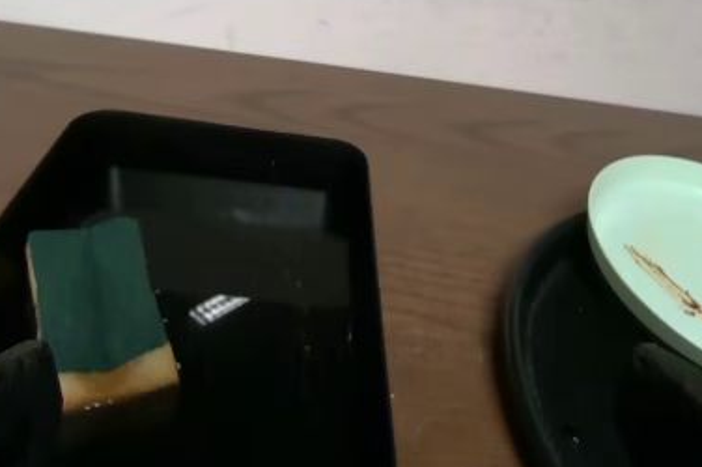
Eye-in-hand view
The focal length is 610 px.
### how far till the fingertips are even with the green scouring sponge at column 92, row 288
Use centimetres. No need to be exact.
Around 15 centimetres forward.

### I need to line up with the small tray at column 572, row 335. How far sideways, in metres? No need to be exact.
My estimate is 0.13 metres to the right.

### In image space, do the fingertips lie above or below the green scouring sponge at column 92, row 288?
In the photo, the fingertips are below the green scouring sponge at column 92, row 288.

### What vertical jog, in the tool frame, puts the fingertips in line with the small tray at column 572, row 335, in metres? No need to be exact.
The TCP, moving up or down in the gripper's own frame to center on the small tray at column 572, row 335, needs to go 0.16 metres down.

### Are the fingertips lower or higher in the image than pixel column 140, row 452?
The fingertips are higher in the image.

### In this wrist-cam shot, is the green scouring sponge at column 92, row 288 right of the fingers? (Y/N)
N

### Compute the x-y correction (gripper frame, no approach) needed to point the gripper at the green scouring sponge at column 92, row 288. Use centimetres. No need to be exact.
Move 11 centimetres to the left and 10 centimetres down.

